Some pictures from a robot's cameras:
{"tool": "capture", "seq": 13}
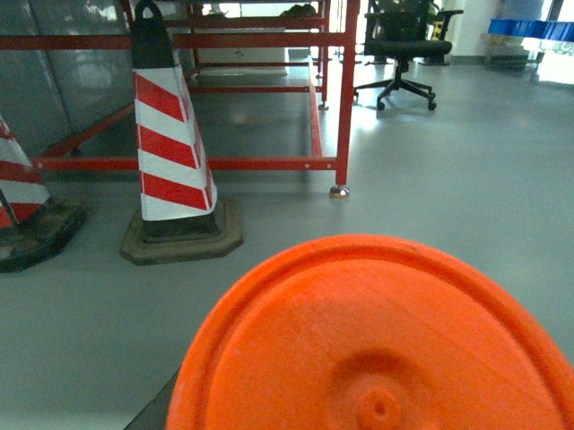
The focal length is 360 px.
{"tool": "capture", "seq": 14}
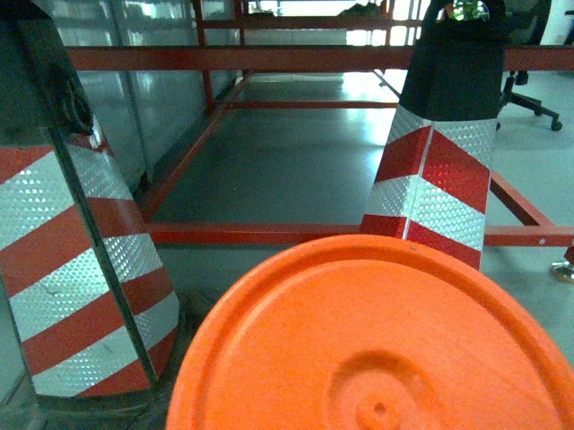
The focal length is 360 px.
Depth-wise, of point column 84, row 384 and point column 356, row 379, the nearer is point column 356, row 379.
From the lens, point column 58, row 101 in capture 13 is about 175 cm away.
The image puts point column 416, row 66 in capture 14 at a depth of 49 cm.
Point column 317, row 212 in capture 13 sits 133 cm from the camera.
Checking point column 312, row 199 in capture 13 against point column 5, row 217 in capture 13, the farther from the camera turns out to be point column 312, row 199 in capture 13.
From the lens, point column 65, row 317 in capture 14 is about 52 cm away.
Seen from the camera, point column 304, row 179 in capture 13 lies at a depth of 158 cm.
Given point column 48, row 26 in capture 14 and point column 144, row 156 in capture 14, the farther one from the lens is point column 144, row 156 in capture 14.
